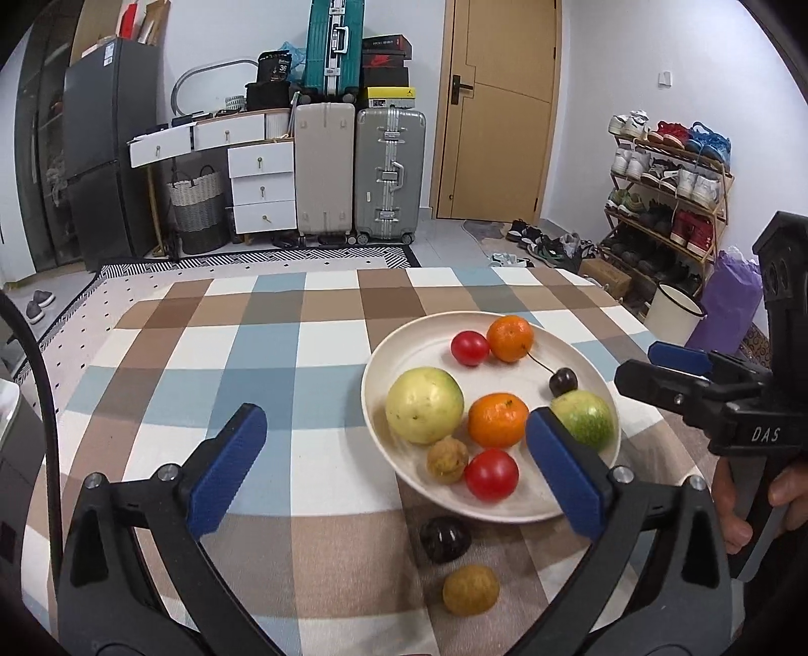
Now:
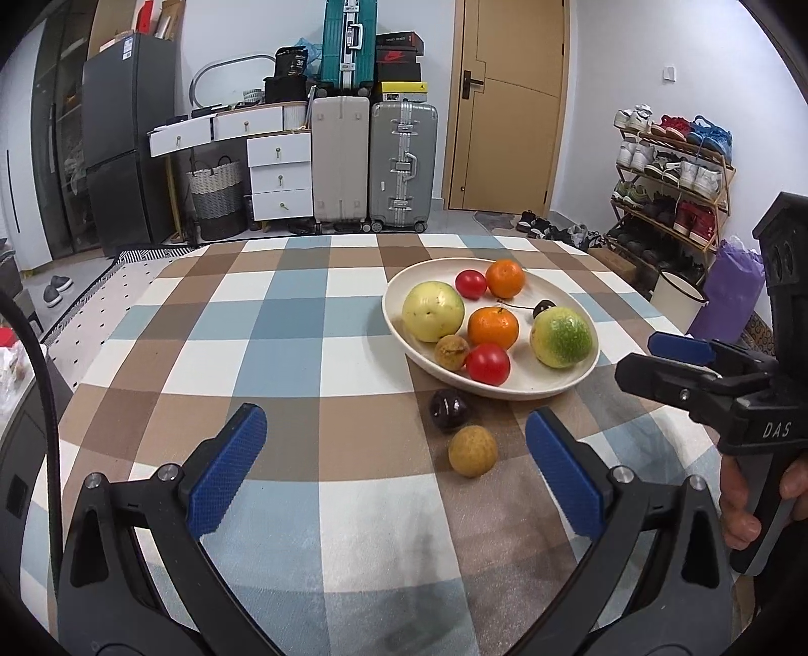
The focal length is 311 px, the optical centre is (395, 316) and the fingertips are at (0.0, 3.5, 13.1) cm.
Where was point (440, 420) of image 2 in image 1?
[434, 553]
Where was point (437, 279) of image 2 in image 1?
[429, 352]
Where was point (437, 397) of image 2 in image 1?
[430, 529]
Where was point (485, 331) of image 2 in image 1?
[489, 431]
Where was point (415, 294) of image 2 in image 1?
[401, 390]
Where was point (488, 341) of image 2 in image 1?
[492, 443]
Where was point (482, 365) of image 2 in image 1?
[484, 480]
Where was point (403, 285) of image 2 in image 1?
[388, 361]
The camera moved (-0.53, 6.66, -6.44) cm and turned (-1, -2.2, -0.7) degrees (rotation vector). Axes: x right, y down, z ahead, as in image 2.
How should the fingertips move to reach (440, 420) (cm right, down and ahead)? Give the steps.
Match in image 1: (434, 553)
Lens distortion: too large to triangulate
Estimated depth: about 20.9 cm
Right of the camera: about 3.2 cm
Down from the camera: about 7.3 cm
Offset = (right, down, depth) - fingertips = (3.2, 7.3, 20.9) - (0.0, 3.5, 13.1) = (3.2, 3.8, 7.8) cm
Would the fingertips close on that exact spot? no
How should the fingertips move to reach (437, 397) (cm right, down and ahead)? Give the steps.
Match in image 1: (430, 529)
Lens distortion: too large to triangulate
Estimated depth: about 21.8 cm
Right of the camera: about 3.0 cm
Down from the camera: about 5.9 cm
Offset = (right, down, depth) - fingertips = (3.0, 5.9, 21.8) - (0.0, 3.5, 13.1) = (3.0, 2.4, 8.7) cm
Would the fingertips close on that exact spot? no
